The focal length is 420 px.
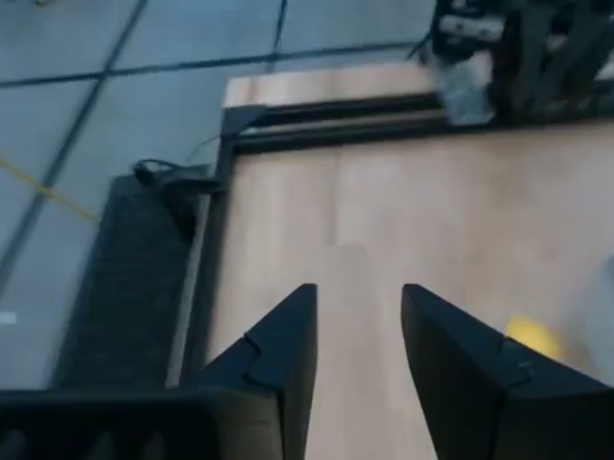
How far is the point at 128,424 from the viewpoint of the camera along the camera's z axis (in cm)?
3.6

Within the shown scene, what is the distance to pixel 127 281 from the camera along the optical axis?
1.986 feet

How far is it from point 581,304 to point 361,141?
0.297 meters

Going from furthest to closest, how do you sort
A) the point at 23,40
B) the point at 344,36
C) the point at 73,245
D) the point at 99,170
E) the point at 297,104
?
the point at 23,40 → the point at 344,36 → the point at 99,170 → the point at 73,245 → the point at 297,104

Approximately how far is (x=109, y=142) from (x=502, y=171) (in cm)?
194.4

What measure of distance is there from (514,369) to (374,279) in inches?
13.43

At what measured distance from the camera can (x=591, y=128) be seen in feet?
1.577

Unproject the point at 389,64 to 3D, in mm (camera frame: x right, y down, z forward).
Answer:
(118, -237, 588)

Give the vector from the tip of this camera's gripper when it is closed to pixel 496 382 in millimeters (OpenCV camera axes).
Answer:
(13, 2, -50)

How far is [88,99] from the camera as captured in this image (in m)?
2.221

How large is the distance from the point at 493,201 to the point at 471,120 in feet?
0.385

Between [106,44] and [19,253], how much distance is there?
1529 millimetres

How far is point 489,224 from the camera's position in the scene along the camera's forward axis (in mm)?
420

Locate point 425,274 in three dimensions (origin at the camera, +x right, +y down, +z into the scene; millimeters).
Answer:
(115, 43, 396)

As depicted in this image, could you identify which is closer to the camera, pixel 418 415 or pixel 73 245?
pixel 418 415

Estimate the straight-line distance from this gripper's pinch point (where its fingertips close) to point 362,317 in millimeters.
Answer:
278

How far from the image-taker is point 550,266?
38.3 centimetres

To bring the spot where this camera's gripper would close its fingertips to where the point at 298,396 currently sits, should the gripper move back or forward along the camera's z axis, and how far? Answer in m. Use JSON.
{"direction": "back", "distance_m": 0.036}

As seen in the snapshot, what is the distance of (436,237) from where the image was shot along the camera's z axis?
16.51 inches

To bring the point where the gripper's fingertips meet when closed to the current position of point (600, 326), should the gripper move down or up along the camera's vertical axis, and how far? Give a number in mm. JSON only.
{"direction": "down", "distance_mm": 55}

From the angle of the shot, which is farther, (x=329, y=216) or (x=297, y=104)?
(x=297, y=104)

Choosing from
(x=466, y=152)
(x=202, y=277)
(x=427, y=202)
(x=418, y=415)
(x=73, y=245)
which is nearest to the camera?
(x=418, y=415)

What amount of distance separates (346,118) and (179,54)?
2177 millimetres

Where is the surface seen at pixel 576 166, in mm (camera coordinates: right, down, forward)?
(303, -71, 449)

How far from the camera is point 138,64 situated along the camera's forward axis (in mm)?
2373

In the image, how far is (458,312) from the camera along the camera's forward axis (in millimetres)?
86

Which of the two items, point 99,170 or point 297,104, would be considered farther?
point 99,170
